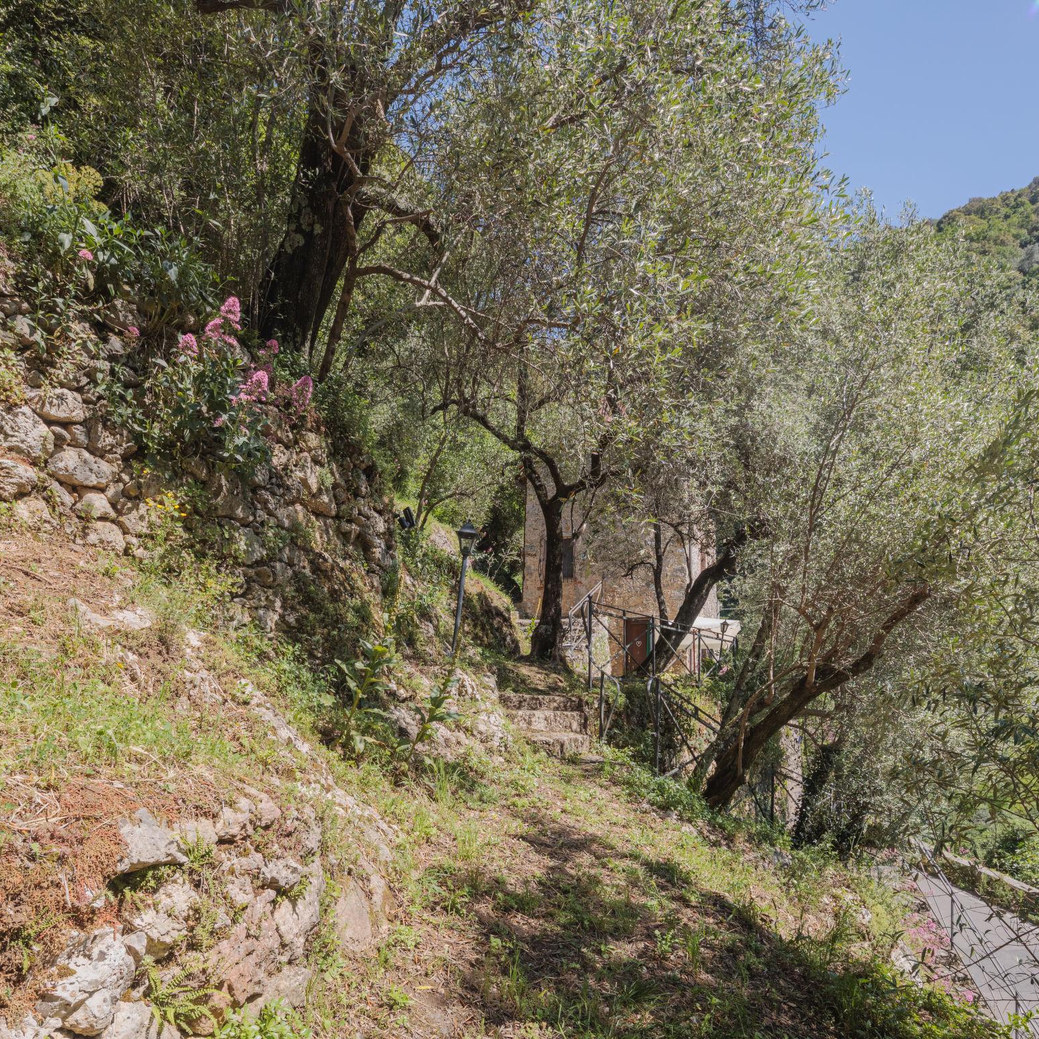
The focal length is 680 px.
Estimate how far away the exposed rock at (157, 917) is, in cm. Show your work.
Endpoints: (192, 887), (130, 949)
Physical size ≈ 33.0 cm
Size in pixels = √((192 − 130)² + (949 − 887)²) = 88 px
Distance from the camera = focal length × physical size ÷ size in pixels = 680 × 33.0 ÷ 88 = 255.0 cm
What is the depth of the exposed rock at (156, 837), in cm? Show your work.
Endpoints: (119, 861), (187, 861)
Physical size ≈ 25.9 cm
Size in pixels = 187 − 119 = 68 px
Distance from the camera = focal length × physical size ÷ size in pixels = 680 × 25.9 ÷ 68 = 259.0 cm
